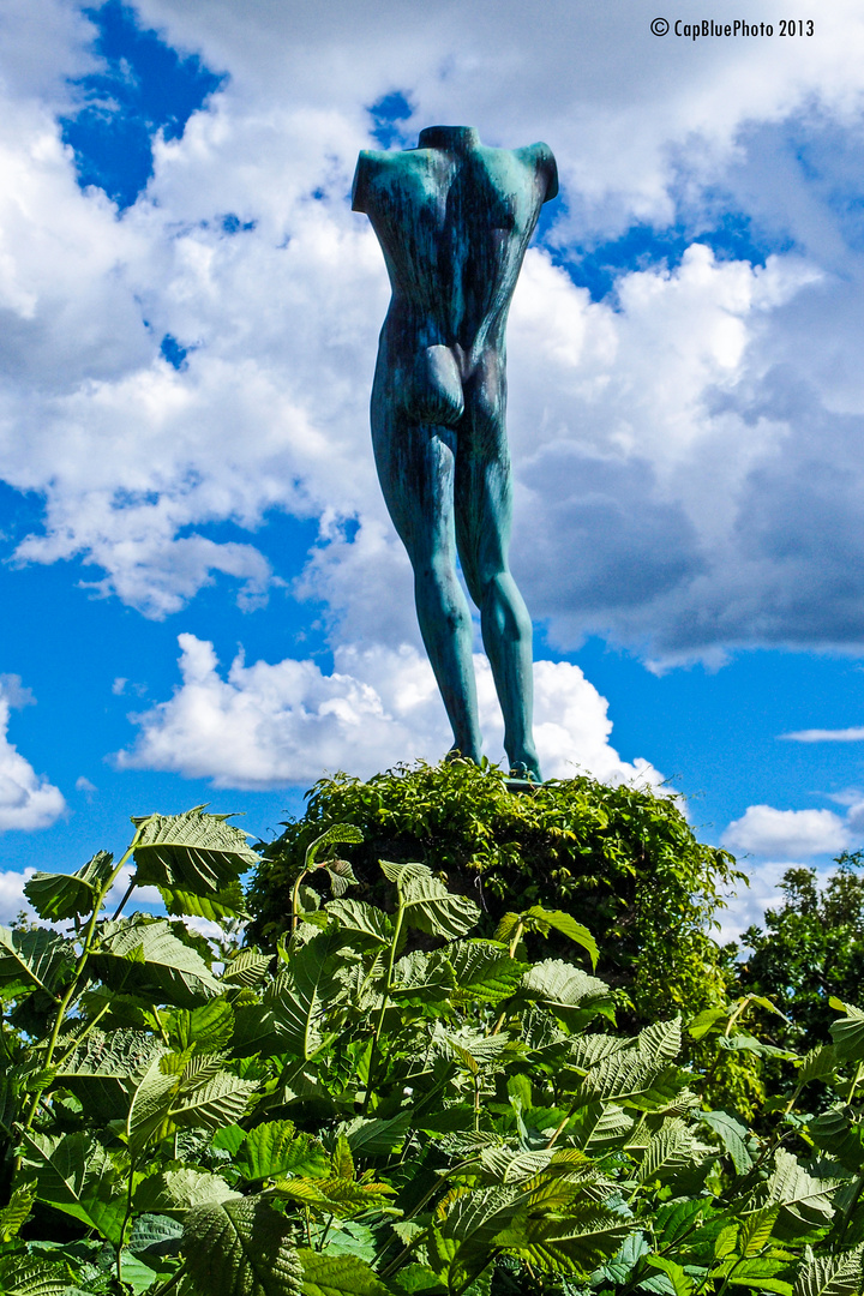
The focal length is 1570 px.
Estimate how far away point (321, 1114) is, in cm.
210.6
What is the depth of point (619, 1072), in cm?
208.8
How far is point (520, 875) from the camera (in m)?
3.87
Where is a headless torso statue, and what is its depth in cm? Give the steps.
Position in the image: (456, 401)
Endpoints: (441, 126), (472, 759)
Apparent size = √((472 − 441)² + (759 − 126)²) = 634 px
Physical size ≈ 192.0 cm
Depth = focal length × physical size / apparent size = 1570 × 192.0 / 634 = 475.5 cm
